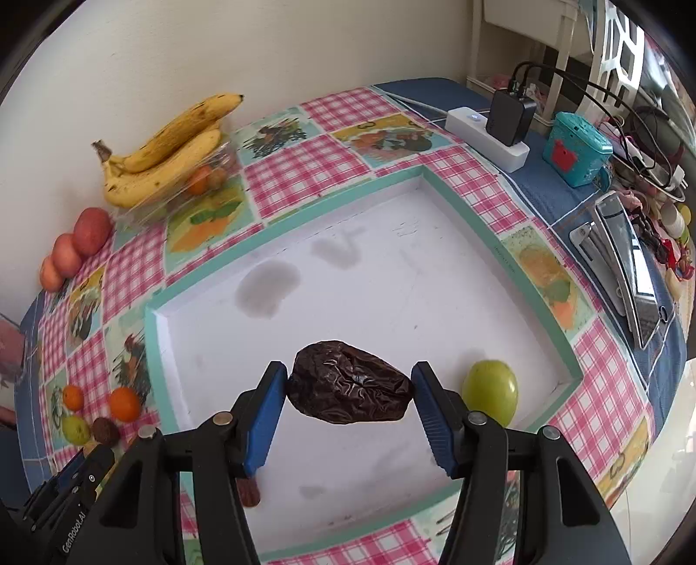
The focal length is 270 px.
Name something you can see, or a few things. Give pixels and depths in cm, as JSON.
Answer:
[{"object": "dark wrinkled fruit", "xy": [350, 383], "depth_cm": 9.8}, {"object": "green fruit", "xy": [490, 391], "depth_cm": 13.6}, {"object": "tray", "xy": [148, 324], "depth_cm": 18.9}]

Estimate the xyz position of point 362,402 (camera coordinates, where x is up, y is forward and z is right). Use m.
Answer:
(-0.040, 0.097, 0.006)

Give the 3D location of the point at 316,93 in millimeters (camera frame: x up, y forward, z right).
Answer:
(354, 357, -52)

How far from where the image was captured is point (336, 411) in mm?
96

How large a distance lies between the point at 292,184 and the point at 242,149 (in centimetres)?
15.3

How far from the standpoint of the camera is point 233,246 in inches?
8.00

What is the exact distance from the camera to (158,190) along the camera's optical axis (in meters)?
0.228

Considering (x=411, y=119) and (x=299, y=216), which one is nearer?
(x=299, y=216)

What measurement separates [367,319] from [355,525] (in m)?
0.155

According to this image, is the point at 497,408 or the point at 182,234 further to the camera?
the point at 182,234

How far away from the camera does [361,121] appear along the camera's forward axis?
1.044 feet

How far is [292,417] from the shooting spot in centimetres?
17.4

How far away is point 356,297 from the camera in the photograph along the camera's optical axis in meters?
0.205

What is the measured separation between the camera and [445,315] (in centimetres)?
19.2

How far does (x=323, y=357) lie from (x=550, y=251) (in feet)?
0.808

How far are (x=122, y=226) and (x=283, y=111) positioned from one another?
12.87 inches

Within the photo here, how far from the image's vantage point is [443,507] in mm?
136
